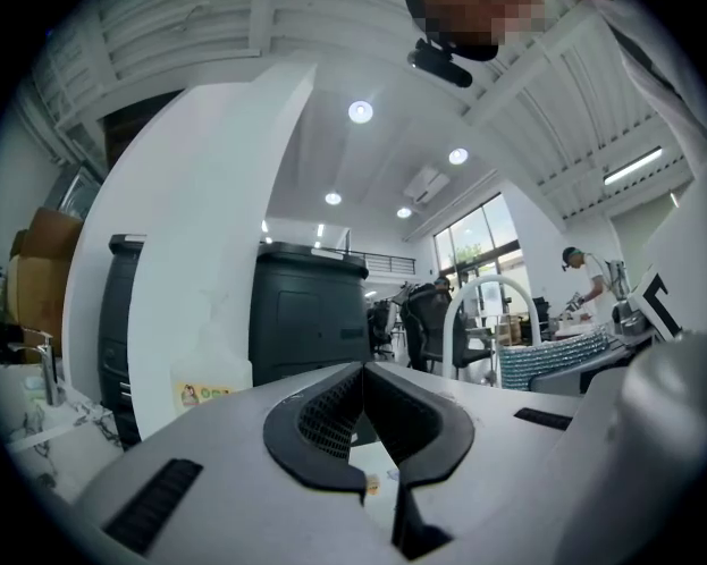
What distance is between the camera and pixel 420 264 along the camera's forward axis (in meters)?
6.382

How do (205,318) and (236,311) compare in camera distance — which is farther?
(236,311)

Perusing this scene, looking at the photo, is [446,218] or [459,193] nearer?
[459,193]

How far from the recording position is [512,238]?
353.9 centimetres

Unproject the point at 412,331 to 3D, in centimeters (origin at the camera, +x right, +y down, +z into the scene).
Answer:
(60.7, 51.3, 168.1)

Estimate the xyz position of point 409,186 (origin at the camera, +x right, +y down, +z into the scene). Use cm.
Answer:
(167.4, -291.1, 464.2)

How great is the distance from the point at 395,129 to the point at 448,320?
4851 millimetres

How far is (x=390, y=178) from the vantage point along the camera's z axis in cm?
460.3

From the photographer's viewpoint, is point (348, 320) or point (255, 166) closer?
point (255, 166)

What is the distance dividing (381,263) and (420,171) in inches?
130.69

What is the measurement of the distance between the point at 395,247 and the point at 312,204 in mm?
3401

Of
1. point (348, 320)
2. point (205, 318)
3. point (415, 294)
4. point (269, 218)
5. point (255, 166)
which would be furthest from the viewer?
point (269, 218)

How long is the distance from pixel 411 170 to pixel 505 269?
3.851m

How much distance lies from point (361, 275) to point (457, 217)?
19.423 feet

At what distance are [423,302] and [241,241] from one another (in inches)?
55.56

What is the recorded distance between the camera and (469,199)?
4.328 meters

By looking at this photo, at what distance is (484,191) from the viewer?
400.6 cm

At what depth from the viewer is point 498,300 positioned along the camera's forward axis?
3.746 metres

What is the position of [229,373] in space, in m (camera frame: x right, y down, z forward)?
(-0.141, 0.105, 0.159)

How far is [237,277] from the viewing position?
0.374 meters

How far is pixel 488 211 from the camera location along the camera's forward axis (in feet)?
13.737

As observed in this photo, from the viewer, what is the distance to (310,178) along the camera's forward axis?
4682mm

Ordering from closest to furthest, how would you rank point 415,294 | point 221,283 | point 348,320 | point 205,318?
point 205,318 → point 221,283 → point 348,320 → point 415,294
